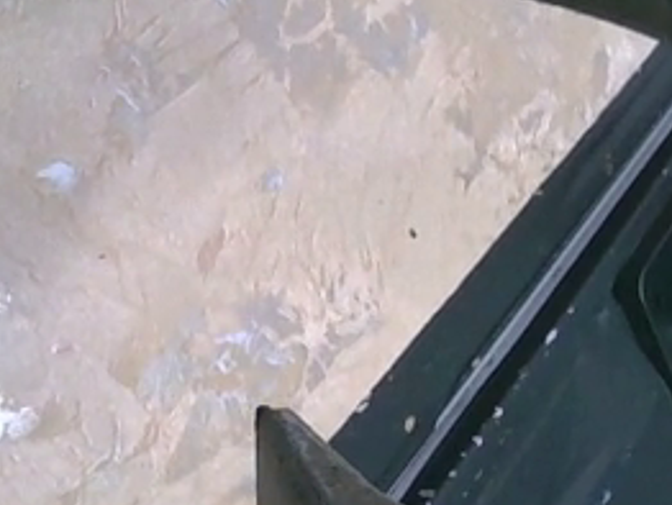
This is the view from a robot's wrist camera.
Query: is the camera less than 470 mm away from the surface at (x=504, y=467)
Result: Yes.
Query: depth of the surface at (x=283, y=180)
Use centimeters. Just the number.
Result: 28.4
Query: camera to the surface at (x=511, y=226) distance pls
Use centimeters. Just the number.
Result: 36.6
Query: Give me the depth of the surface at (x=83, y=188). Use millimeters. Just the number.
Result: 233
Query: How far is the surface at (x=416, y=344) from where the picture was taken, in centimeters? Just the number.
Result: 32.3
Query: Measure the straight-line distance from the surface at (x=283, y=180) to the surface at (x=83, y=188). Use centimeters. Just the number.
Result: 6.8
